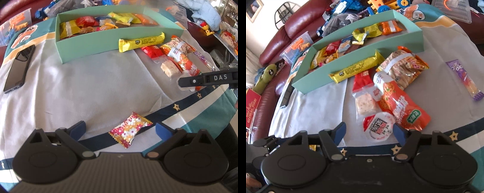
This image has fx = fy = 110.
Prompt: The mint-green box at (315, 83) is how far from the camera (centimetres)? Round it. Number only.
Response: 29

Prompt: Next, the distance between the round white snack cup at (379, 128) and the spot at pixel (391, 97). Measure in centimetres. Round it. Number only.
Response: 5

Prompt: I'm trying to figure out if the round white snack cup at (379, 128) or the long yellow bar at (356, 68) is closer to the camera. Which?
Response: round white snack cup

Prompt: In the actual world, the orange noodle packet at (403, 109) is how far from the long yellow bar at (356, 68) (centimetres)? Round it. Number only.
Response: 14

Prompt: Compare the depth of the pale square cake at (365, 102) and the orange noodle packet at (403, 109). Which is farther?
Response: pale square cake

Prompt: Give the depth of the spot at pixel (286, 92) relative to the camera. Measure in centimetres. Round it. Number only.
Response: 39

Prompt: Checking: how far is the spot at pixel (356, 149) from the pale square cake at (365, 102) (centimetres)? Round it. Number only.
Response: 9

